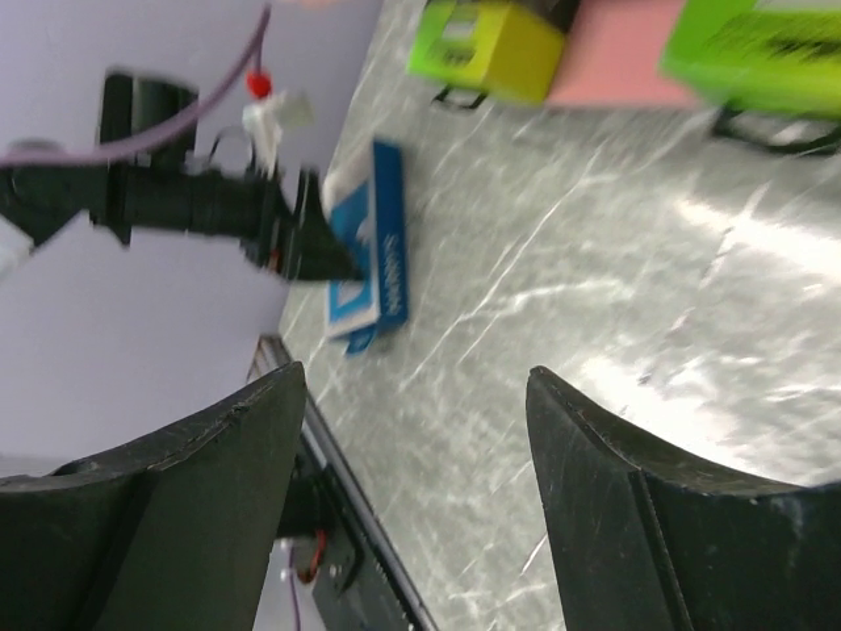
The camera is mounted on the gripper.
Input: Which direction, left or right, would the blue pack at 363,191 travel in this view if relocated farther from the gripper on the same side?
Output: left
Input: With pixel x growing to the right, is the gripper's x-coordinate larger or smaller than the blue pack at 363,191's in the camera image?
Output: larger
